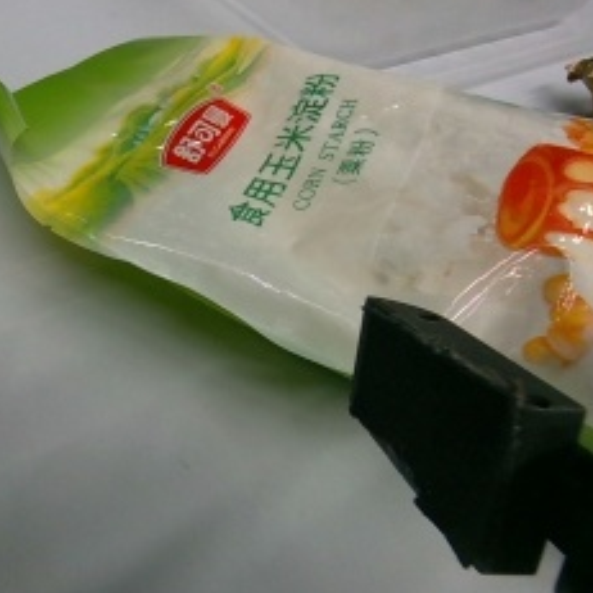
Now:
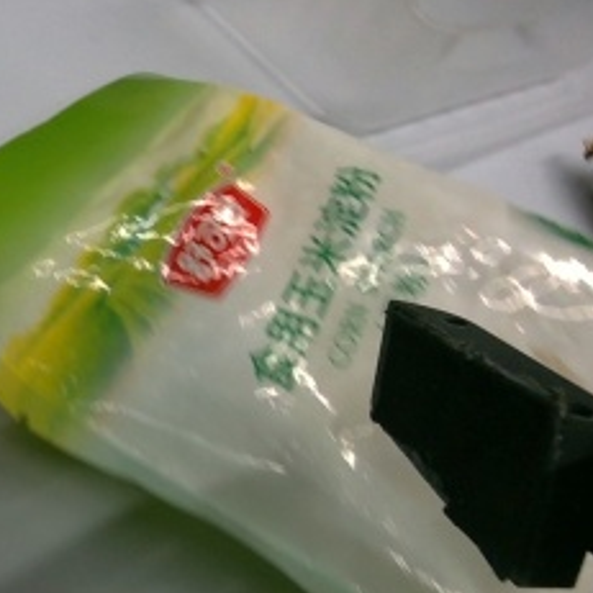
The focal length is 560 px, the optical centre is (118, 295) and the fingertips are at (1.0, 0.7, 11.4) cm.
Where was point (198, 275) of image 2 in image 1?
[190, 159]
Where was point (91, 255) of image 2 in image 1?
[105, 147]
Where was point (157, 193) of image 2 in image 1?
[158, 106]
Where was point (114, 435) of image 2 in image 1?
[119, 250]
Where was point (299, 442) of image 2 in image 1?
[264, 256]
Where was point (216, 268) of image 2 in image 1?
[204, 153]
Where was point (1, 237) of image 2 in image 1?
[36, 141]
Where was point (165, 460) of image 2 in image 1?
[158, 266]
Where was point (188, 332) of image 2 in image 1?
[180, 194]
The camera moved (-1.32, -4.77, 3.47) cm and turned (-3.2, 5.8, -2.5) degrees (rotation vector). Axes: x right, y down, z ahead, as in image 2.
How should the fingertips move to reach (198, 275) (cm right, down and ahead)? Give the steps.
In image 1: (190, 159)
Lens distortion: small
Corrected for the turn = (190, 159) rotated by (3.2, -5.8, 2.5) degrees = (140, 129)
Disparity in y = 129 - 275 = -146 px
Pixels from centre = 129 - 295 = -166 px
Depth = (focal length * move down - pixels from centre * move ahead) / disparity = (560 * (-4.77) - (-166) * 3.47) / (-146) = (-2671.2 - (-576.02)) / (-146) = -2095.18 / (-146) = 14.4 cm
Right of the camera = (x - centre x) * depth / focal length = (198 - 118) * 14.4 / 560 = 2.1 cm
Down from the camera = (y - centre y) * depth / focal length = (275 - 295) * 14.4 / 560 = -0.5 cm
From the fingertips = (right, down, depth) - fingertips = (2.1, -0.5, 14.4) - (1.0, 0.7, 11.4) = (1.1, -1.2, 3.0) cm
If I closed now, would that point be between the fingertips? no
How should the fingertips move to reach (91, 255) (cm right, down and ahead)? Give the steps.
In image 1: (105, 147)
Lens distortion: small
Corrected for the turn = (105, 147) rotated by (3.2, -5.8, 2.5) degrees = (55, 110)
Disparity in y = 110 - 255 = -145 px
Pixels from centre = 110 - 295 = -185 px
Depth = (focal length * move down - pixels from centre * move ahead) / disparity = (560 * (-4.77) - (-185) * 3.47) / (-145) = (-2671.2 - (-641.95)) / (-145) = -2029.25 / (-145) = 14.0 cm
Right of the camera = (x - centre x) * depth / focal length = (91 - 118) * 14.0 / 560 = -0.7 cm
Down from the camera = (y - centre y) * depth / focal length = (255 - 295) * 14.0 / 560 = -1.0 cm
From the fingertips = (right, down, depth) - fingertips = (-0.7, -1.0, 14.0) - (1.0, 0.7, 11.4) = (-1.7, -1.7, 2.6) cm
If I closed now, would that point be between the fingertips? no
